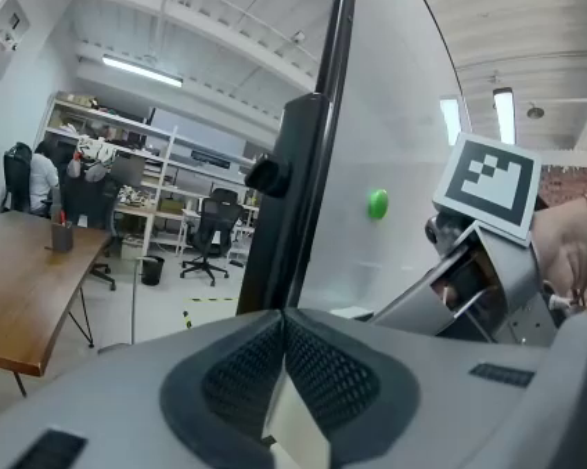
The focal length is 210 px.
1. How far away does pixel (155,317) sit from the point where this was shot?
Roughly 171.6 cm from the viewpoint.
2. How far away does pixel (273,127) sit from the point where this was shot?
Roughly 444.5 cm from the viewpoint.
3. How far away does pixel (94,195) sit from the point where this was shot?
Roughly 134.6 cm from the viewpoint.
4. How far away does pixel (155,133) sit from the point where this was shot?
Roughly 303.7 cm from the viewpoint.
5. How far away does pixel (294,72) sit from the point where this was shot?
Roughly 242.0 cm from the viewpoint.
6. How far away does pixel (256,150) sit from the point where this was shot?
Roughly 498.6 cm from the viewpoint.
